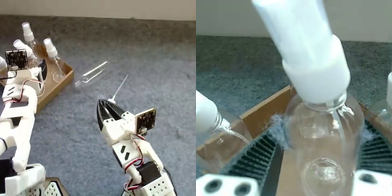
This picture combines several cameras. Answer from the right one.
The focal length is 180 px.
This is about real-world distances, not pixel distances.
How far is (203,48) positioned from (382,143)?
36.8 cm

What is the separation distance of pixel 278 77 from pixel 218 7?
0.186 metres

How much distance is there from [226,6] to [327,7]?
183 mm

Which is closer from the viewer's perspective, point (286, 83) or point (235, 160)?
point (235, 160)

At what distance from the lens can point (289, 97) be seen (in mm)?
222

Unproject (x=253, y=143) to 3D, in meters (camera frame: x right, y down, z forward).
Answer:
(-0.022, 0.025, 0.102)

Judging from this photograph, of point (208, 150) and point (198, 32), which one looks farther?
point (198, 32)

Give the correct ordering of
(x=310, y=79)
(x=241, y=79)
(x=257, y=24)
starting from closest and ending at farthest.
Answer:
(x=310, y=79), (x=241, y=79), (x=257, y=24)

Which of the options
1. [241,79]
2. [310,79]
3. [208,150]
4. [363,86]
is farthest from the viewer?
[241,79]

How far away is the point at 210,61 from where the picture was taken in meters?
0.333

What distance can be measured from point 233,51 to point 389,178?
13.30 inches

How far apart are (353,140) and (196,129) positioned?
85 millimetres

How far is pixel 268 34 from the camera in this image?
0.367m

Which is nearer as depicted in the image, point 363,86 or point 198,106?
point 198,106

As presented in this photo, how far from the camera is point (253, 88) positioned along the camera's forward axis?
0.916ft

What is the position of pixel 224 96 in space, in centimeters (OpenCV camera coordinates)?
(-10.2, -0.1, 27.2)

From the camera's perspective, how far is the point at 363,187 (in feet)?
0.213

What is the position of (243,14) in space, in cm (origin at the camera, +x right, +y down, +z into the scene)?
(-9.3, -15.5, 34.4)

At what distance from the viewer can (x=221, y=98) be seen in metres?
0.271

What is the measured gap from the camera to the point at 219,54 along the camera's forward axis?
34.6 cm

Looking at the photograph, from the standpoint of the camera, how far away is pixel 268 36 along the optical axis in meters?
0.370

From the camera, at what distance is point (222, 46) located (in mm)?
361

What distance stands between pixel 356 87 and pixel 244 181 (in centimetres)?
22.3
